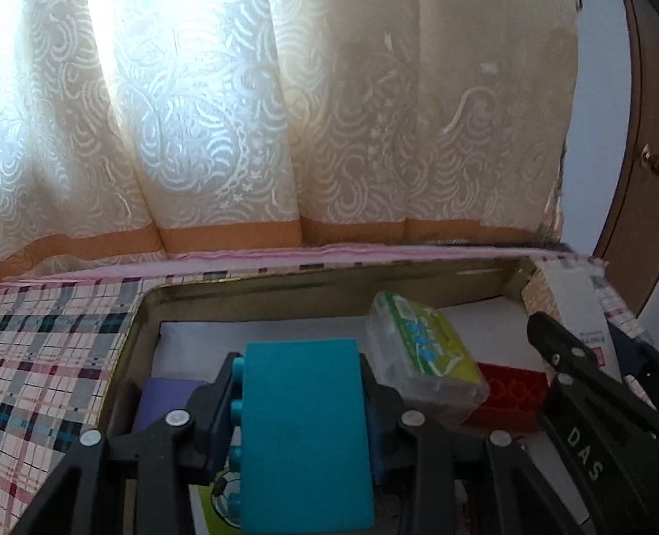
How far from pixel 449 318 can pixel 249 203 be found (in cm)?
19.2

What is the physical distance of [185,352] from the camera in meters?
0.17

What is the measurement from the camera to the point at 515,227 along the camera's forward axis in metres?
0.33

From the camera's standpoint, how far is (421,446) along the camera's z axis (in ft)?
0.21

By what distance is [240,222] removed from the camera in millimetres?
268

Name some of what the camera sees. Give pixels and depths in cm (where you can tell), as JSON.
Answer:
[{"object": "red brick", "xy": [512, 393], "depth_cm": 13.8}, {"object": "green label", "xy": [423, 368], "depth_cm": 12.1}, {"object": "gold metal tray", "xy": [256, 289], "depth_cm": 18.1}, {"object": "plaid cloth", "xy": [10, 353]}, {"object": "teal studded block", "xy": [305, 437], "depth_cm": 7.6}, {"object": "purple block", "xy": [157, 397], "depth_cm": 12.8}]

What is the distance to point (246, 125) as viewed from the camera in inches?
8.20

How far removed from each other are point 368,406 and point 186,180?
230 mm

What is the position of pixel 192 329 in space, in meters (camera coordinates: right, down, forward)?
(-0.090, 0.041, 0.182)

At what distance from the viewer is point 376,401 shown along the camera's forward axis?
0.08m

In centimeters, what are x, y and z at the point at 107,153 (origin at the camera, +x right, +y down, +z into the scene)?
(-18.7, -10.4, 19.4)

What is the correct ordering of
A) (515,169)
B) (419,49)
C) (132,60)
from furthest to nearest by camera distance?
(515,169), (419,49), (132,60)

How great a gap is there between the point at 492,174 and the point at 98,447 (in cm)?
35.0

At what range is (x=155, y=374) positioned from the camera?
154 mm

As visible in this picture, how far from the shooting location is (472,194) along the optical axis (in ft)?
0.94

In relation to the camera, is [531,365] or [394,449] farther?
[531,365]

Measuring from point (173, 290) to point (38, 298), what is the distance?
0.729 feet

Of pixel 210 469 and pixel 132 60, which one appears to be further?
pixel 132 60
